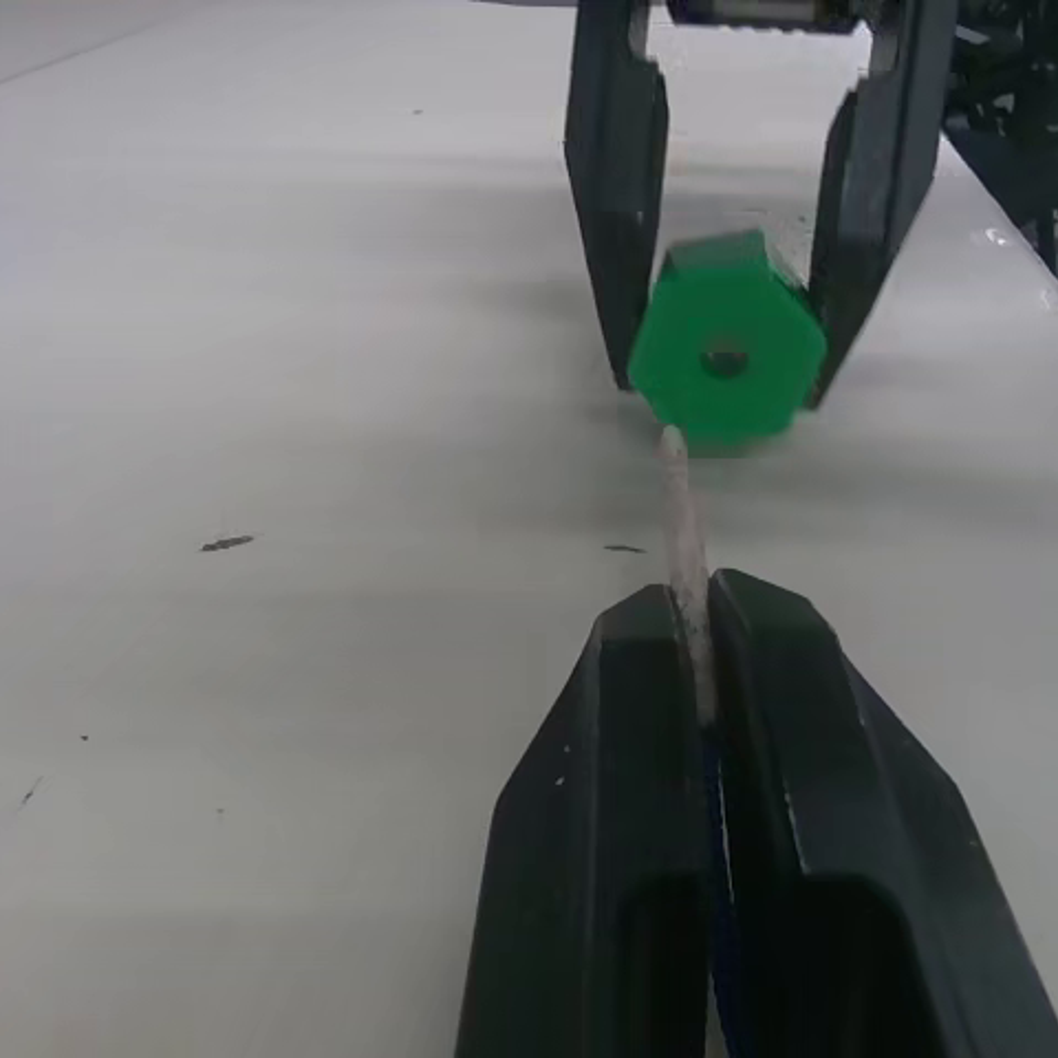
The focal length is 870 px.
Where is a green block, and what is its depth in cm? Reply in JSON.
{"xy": [728, 353], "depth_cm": 13.6}
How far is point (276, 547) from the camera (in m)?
0.135
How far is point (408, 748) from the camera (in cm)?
10.7
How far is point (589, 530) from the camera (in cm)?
13.9
